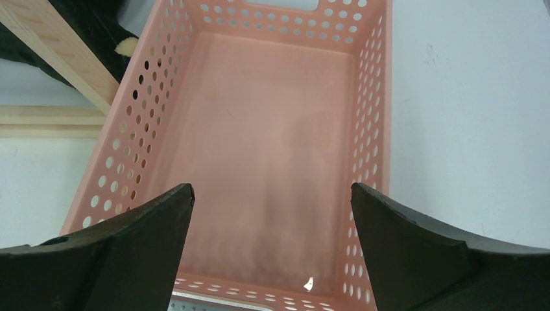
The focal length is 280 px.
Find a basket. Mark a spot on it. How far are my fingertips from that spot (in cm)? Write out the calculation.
Where the fingertips would meet: at (270, 188), depth ~ 15.0 cm
Basket: at (249, 116), depth ~ 30.0 cm
Forward = object depth - fingertip depth = 30.0 - 15.0 = 15.0 cm
Right of the fingertips ~ -2.4 cm
Down from the fingertips ~ -5.9 cm
Distance = sqrt(forward**2 + right**2 + down**2) = sqrt(15.0**2 + (-2.4)**2 + (-5.9)**2) = 16.3 cm
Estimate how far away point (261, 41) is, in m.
0.33
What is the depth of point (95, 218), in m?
0.20
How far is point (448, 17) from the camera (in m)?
0.36
